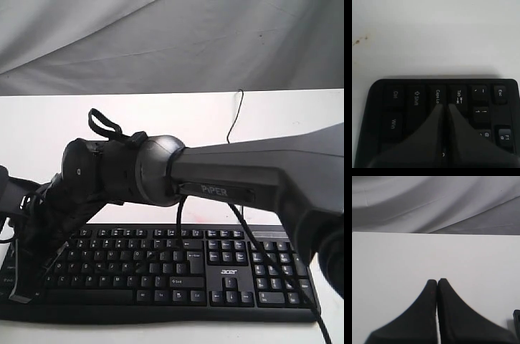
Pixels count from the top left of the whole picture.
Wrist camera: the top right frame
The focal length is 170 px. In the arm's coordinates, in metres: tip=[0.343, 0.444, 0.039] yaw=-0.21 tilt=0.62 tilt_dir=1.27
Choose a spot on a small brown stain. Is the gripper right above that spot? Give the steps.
Small brown stain: at (356, 42)
Where the gripper would land: (440, 124)
Gap right in the picture ≈ -0.091 m
Gap up in the picture ≈ 0.084 m
Picture right, in the arm's axes = (cos(yaw), sin(yaw)) = (cos(-0.21), sin(-0.21)) = (0.978, -0.208)
Picture up, in the arm's axes = (-sin(yaw), cos(yaw)) = (0.208, 0.978)
Move = gap right * picture right + gap up * picture up = -0.091 * (0.978, -0.208) + 0.084 * (0.208, 0.978) = (-0.072, 0.101) m
New position = tip + move = (0.343, 0.444) + (-0.072, 0.101) = (0.271, 0.545) m
Length of the move = sqrt((-0.072)^2 + 0.101^2) = 0.124 m
Lined up (within 0.02 m)? 0.124 >= 0.02, so no
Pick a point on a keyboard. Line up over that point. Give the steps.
Keyboard: at (401, 101)
Where the gripper would land: (440, 124)
Gap right in the picture ≈ -0.036 m
Gap up in the picture ≈ 0.019 m
Picture right, in the arm's axes = (cos(yaw), sin(yaw)) = (cos(-0.21), sin(-0.21)) = (0.978, -0.208)
Picture up, in the arm's axes = (-sin(yaw), cos(yaw)) = (0.208, 0.978)
Move = gap right * picture right + gap up * picture up = -0.036 * (0.978, -0.208) + 0.019 * (0.208, 0.978) = (-0.031, 0.026) m
New position = tip + move = (0.343, 0.444) + (-0.031, 0.026) = (0.312, 0.470) m
Length of the move = sqrt((-0.031)^2 + 0.026^2) = 0.040 m
Lined up before the move (within 0.02 m)? 0.040 >= 0.02, so no
